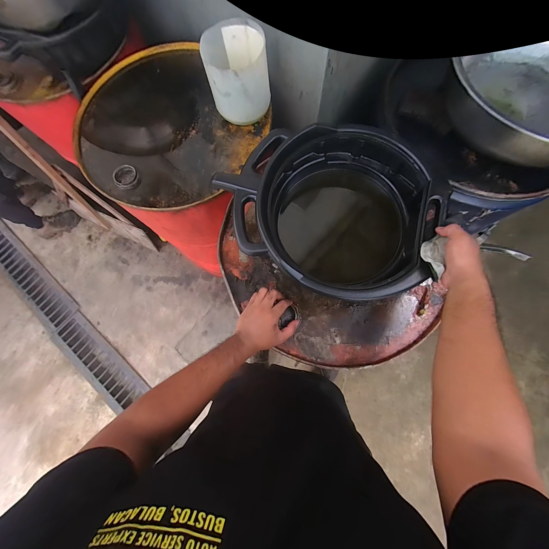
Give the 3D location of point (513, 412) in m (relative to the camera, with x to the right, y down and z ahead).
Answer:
(0.286, 0.165, 0.285)

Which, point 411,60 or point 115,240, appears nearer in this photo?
point 411,60

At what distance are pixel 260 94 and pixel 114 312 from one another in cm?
147.7

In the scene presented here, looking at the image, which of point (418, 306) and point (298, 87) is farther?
point (298, 87)

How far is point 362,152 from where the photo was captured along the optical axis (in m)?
0.581

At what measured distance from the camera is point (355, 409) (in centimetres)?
129.5

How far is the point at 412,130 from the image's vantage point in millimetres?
699

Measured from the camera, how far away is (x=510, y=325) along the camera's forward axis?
4.477ft

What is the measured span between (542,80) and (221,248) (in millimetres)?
1053

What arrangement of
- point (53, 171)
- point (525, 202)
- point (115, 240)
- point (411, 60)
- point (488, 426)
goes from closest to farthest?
1. point (488, 426)
2. point (525, 202)
3. point (411, 60)
4. point (53, 171)
5. point (115, 240)

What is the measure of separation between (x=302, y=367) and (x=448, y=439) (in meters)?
1.081

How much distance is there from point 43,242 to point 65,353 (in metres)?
0.840

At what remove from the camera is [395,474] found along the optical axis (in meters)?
1.216

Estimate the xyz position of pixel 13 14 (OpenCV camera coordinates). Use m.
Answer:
(-0.657, -0.654, 0.598)

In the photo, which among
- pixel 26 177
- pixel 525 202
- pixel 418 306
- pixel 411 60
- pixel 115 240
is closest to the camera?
pixel 418 306

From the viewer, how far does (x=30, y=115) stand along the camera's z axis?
3.145ft

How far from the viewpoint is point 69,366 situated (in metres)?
1.456

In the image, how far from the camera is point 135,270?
5.057 ft

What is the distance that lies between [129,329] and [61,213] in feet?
3.351

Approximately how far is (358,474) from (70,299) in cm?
192.9

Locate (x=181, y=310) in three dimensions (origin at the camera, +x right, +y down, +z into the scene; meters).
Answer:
(-0.578, 0.223, 1.475)

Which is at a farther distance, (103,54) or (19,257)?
(19,257)

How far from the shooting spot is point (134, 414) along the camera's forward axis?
1.098ft
